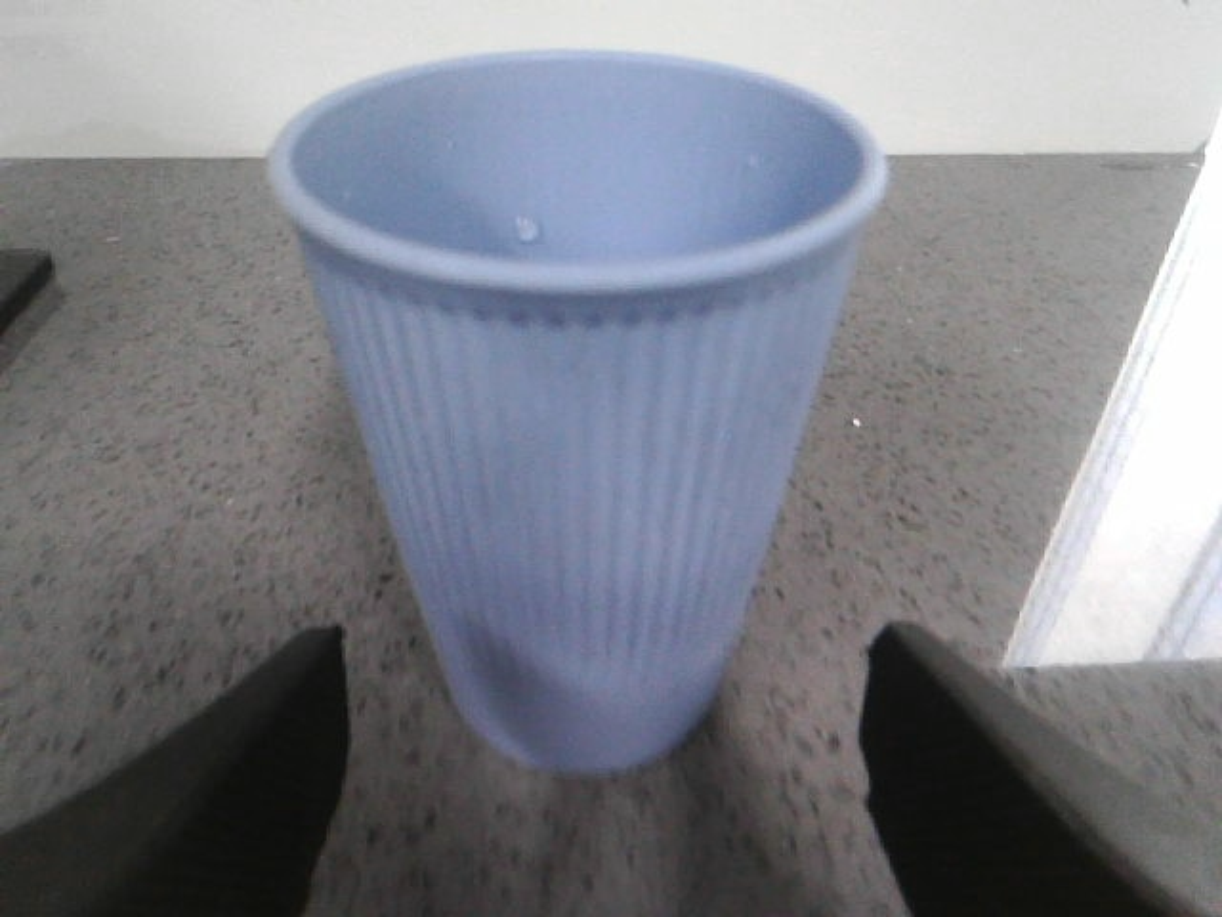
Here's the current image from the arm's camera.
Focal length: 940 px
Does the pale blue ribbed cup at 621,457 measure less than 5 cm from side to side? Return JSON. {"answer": false}
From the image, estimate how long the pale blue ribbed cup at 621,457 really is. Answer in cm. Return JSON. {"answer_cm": 10.5}
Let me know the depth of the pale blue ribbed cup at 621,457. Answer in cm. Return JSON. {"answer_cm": 11.4}
